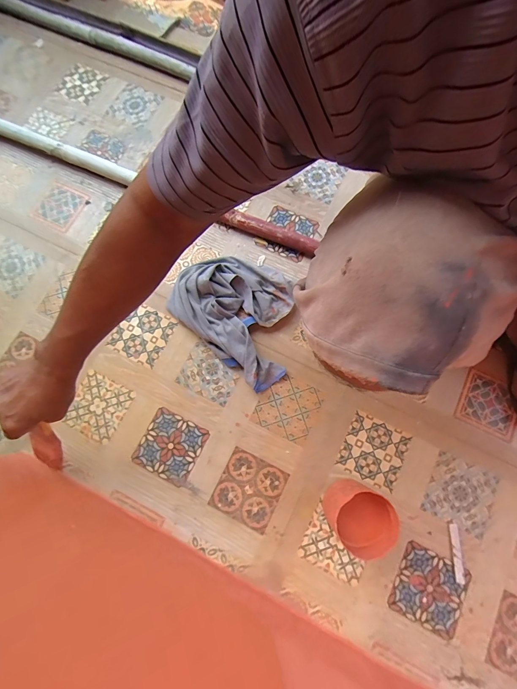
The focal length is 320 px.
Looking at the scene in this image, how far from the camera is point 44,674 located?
17.02 inches

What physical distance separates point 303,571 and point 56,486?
0.439 metres

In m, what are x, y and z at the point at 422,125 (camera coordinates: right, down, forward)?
(0.104, -0.139, 0.201)

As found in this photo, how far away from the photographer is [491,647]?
503mm

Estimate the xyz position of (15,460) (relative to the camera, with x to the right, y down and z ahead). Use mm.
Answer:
(-403, 193, 530)

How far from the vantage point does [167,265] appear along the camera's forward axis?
396 mm

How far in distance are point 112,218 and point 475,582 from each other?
76.1 cm

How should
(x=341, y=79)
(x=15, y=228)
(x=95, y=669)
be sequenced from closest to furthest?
(x=341, y=79) → (x=95, y=669) → (x=15, y=228)

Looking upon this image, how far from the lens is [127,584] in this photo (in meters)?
0.510

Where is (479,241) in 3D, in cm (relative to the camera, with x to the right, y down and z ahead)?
(14.9, -7.0, 21.5)

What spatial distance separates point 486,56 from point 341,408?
517 mm

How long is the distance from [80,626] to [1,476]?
0.829 feet

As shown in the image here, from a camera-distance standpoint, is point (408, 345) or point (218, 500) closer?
point (408, 345)

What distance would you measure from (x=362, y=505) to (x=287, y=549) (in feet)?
0.612

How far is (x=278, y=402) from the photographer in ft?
1.993

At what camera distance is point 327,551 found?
543 mm

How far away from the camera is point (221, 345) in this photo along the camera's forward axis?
60.0cm

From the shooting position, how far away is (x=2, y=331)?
650 millimetres

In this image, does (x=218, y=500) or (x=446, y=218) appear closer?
(x=446, y=218)

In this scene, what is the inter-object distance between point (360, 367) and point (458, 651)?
0.607 meters

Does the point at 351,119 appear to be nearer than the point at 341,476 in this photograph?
Yes

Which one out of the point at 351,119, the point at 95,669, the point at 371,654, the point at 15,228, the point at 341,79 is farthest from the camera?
the point at 15,228

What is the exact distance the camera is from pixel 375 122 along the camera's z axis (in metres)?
0.223
